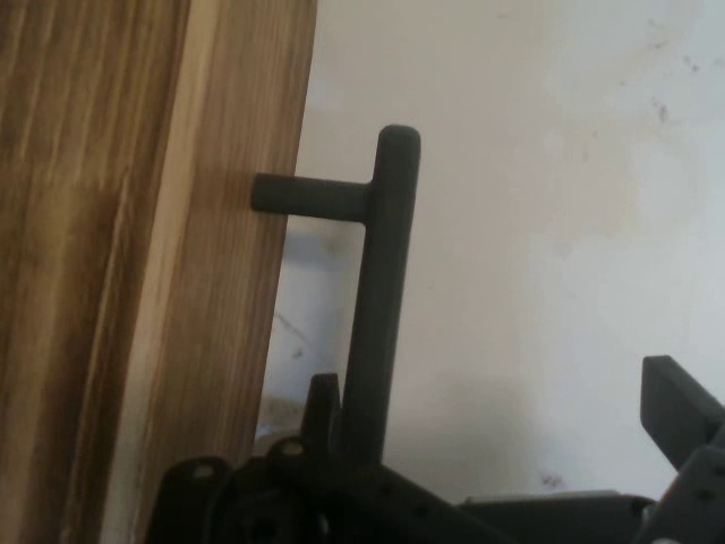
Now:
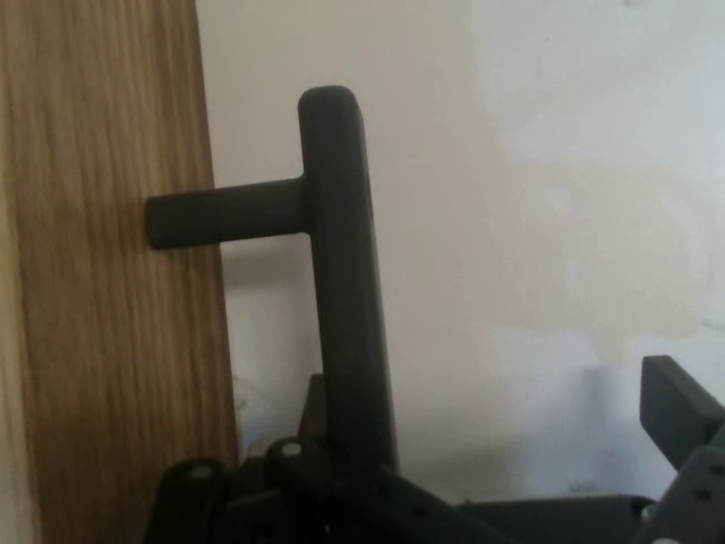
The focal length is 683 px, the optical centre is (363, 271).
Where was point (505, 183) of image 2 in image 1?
[515, 226]
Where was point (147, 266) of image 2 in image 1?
[247, 220]
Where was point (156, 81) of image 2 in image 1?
[280, 91]
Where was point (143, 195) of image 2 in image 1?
[256, 170]
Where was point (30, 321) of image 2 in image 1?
[187, 231]
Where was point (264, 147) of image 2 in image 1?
[338, 157]
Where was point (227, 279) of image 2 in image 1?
[286, 249]
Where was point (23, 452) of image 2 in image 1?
[166, 311]
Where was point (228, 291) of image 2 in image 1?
[284, 259]
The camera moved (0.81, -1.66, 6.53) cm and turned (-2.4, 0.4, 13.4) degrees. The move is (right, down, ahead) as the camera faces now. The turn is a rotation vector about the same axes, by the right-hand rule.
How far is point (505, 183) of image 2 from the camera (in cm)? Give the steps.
In image 1: (515, 226)
Lens distortion: small
Corrected for the turn = (515, 226) rotated by (2.4, -0.4, -13.4) degrees = (493, 164)
Disparity in y = 164 − 183 = -19 px
Pixels from centre = 164 − 271 = -107 px
Depth = (focal length × move down − pixels from centre × move ahead) / disparity = (683 × (-1.66) − (-107) × 6.53) / (-19) = (-1133.78 − (-698.71)) / (-19) = -435.07 / (-19) = 22.9 cm
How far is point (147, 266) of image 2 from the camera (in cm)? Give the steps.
In image 1: (247, 220)
Lens distortion: small
Corrected for the turn = (247, 220) rotated by (2.4, -0.4, -13.4) degrees = (230, 220)
Disparity in x = 230 − 147 = 83 px
Pixels from centre = 230 − 363 = -133 px
Depth = (focal length × move right − pixels from centre × move ahead) / disparity = (683 × 0.81 − (-133) × 6.53) / 83 = (553.23 − (-868.49)) / 83 = 1421.72 / 83 = 17.1 cm
